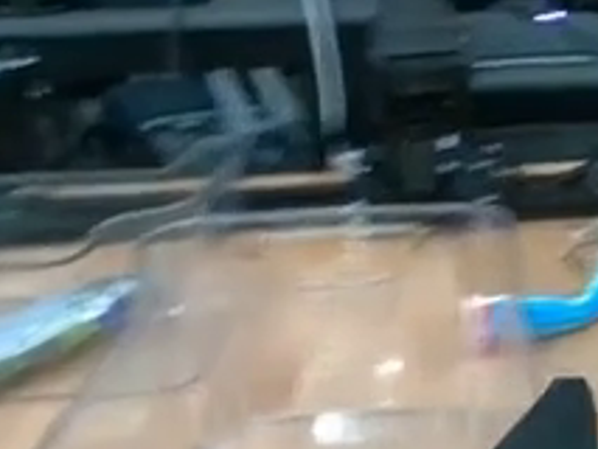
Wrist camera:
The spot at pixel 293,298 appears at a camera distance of 636 mm.
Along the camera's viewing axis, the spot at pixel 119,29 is 1114 mm out.
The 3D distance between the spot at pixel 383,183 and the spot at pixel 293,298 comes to 180 mm.
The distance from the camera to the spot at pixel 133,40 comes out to 1114 mm.
